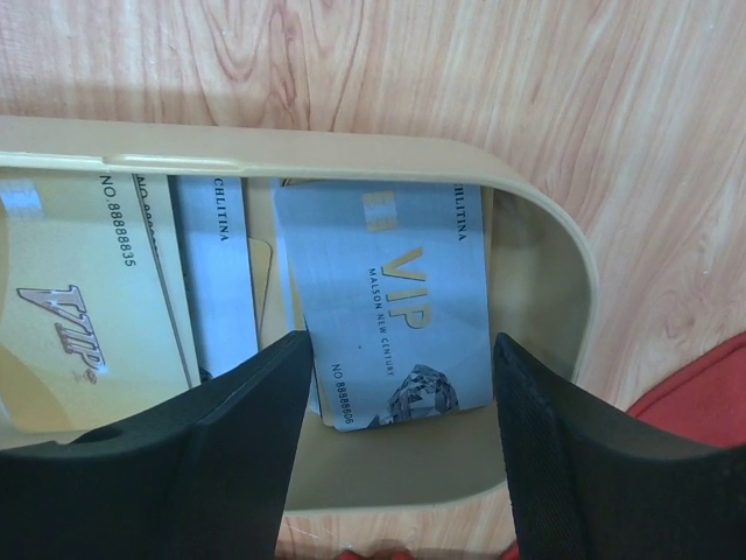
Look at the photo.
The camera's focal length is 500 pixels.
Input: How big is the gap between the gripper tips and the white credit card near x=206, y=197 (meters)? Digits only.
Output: 0.067
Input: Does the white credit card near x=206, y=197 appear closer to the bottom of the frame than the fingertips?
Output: no
